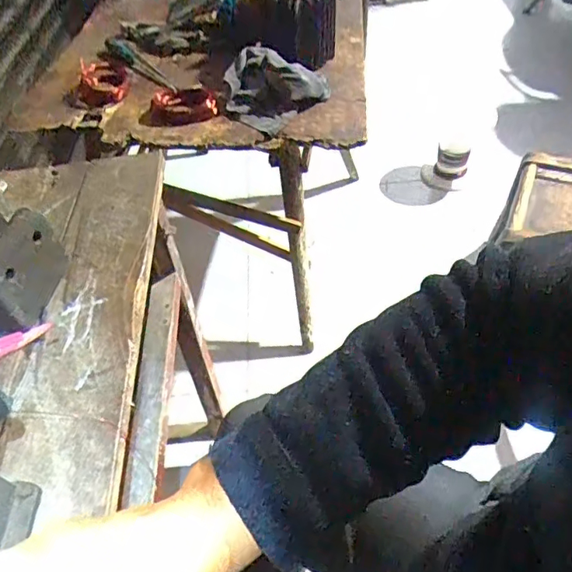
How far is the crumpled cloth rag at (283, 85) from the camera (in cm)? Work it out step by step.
Edge pixels: (237, 54), (328, 99)
Real size ≈ 19.5 cm
Size in pixels = √((328 − 237)² + (99 − 54)²) = 102 px
Focal length ≈ 530 px
Distance = focal length × real size / size in pixels = 530 × 19.5 / 102 = 101.3 cm
